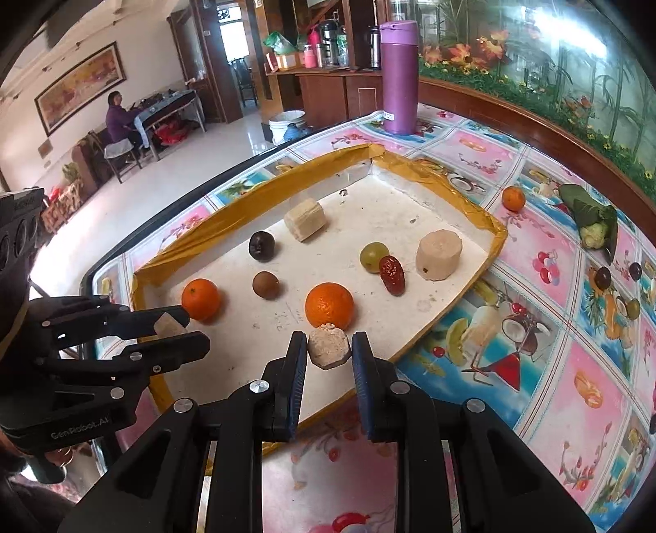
> distance camera the point at (377, 447)
Tell me briefly.
130 mm, roughly.
> what's the real distance the point at (233, 283) to the point at (314, 416)
Tell me briefly.
Straight line: 145 mm.
> Depth check: which is nearer the camera, the point at (320, 133) or the point at (113, 226)? Answer in a sentence.
The point at (320, 133) is nearer.
> How much distance separates the camera from the point at (314, 416)? Tell me briefly.
116 mm or so.
> Report the depth value at the point at (233, 283). Tell me briefly.
Somewhere near 219 mm.
> Please estimate how far the point at (320, 133) lies from the point at (366, 293). Tell me briefly.
Best guess: 325 mm.
> What depth does the camera see the point at (306, 402) at? Tell me briefly.
Around 152 mm.
